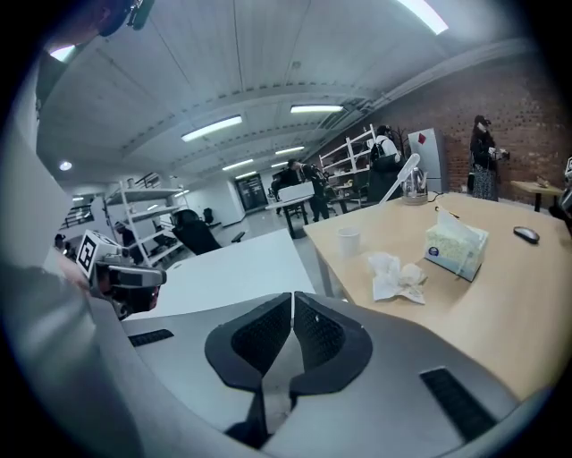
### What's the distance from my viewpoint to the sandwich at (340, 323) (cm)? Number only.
sandwich not found

